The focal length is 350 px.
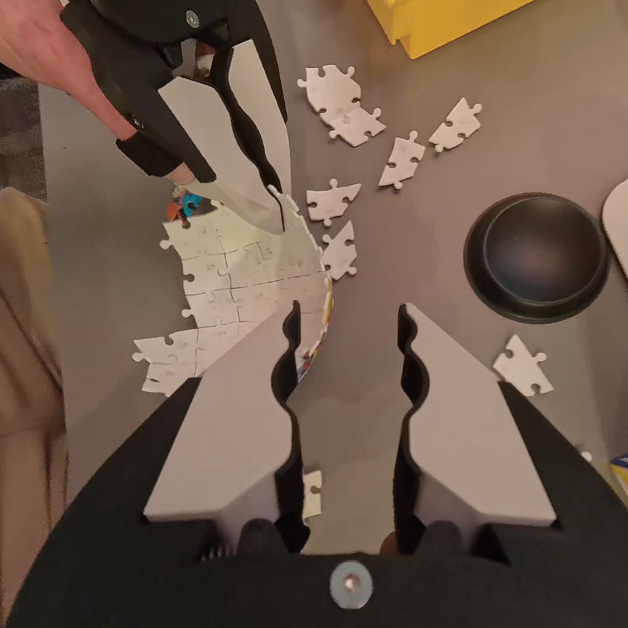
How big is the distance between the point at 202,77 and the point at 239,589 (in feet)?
0.75

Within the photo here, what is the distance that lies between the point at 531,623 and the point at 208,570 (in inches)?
1.75

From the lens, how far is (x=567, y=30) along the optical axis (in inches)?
10.24

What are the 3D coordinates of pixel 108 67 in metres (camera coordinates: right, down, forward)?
(-0.077, -0.093, 0.154)

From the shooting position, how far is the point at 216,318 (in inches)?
10.40

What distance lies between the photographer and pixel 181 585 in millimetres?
48

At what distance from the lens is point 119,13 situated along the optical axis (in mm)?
150

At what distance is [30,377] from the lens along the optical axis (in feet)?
1.14

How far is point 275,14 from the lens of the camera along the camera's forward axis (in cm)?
32.3

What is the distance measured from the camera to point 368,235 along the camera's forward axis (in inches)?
10.19

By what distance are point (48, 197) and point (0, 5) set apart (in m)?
0.20

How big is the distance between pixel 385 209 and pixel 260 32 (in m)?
0.12

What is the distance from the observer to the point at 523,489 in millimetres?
60

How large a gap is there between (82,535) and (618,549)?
0.288ft

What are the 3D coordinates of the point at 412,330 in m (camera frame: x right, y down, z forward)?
(0.034, 0.006, 0.114)

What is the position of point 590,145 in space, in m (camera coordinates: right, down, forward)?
(0.193, -0.116, 0.237)

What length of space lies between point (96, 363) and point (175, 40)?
21.9cm

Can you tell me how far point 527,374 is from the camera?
8.20 inches
